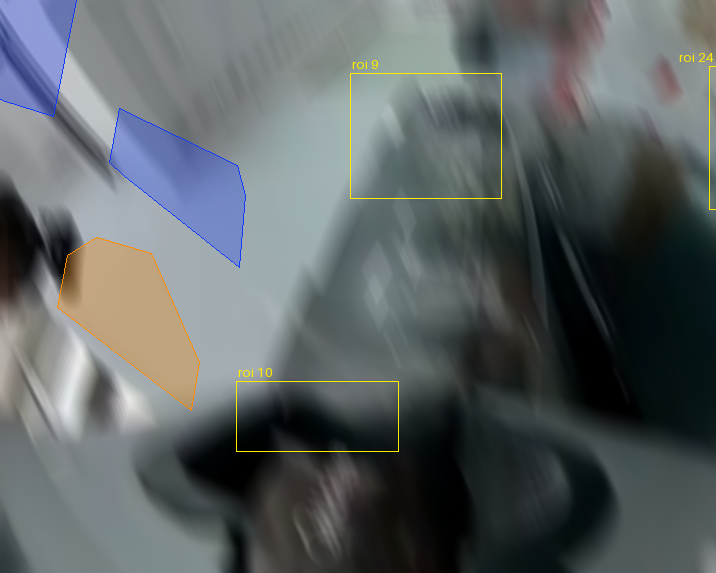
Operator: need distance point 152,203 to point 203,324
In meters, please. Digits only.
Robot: 1.100
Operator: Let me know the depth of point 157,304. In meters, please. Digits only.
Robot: 1.120
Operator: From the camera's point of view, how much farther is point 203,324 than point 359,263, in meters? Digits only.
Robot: 0.929
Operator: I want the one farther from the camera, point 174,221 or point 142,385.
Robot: point 174,221
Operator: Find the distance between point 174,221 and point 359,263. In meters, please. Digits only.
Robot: 1.679
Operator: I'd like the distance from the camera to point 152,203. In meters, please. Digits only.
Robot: 1.435
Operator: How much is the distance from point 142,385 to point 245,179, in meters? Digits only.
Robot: 1.232
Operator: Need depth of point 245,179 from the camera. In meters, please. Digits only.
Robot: 1.376
